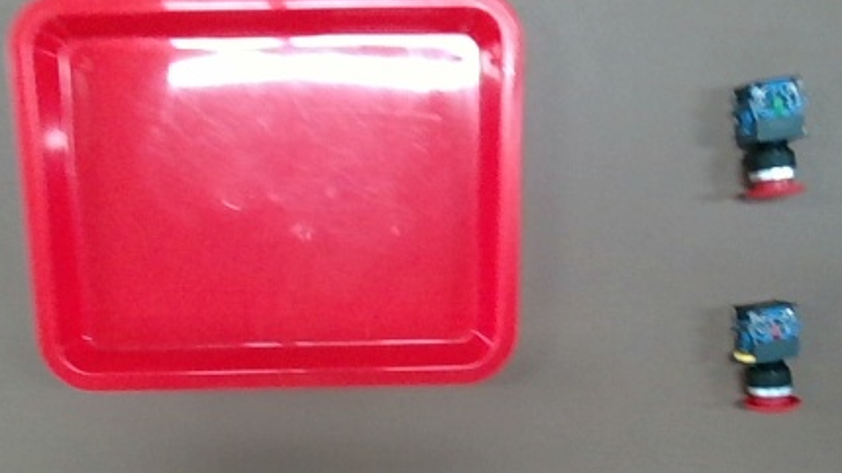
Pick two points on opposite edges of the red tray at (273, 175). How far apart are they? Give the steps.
Real size ≈ 33.5 cm
Edges: (27, 192), (519, 182)
Apparent size = √((519 − 27)² + (192 − 182)²) = 492 px
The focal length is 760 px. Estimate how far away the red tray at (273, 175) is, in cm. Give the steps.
Depth = focal length × real size / apparent size = 760 × 33.5 / 492 = 51.7 cm
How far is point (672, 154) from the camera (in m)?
0.55
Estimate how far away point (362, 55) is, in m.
0.52
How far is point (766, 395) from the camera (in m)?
0.56
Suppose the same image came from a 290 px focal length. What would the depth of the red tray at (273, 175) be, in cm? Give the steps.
Depth = focal length × real size / apparent size = 290 × 33.5 / 492 = 19.7 cm
